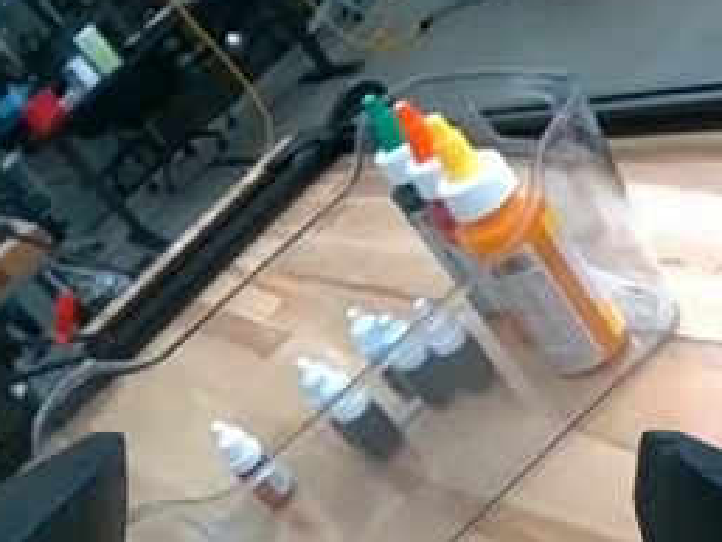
<question>Is the spot at <49, 380> less than 1700 mm out from the lens?</question>
<answer>Yes.</answer>
<question>For this image, determine the depth of the spot at <650, 237>. Reply in plain English.</question>
<answer>That's 428 mm.</answer>
<question>So which is further, the spot at <619, 144> or the spot at <119, 231>? Reply in plain English.</question>
<answer>Probably the spot at <119, 231>.</answer>
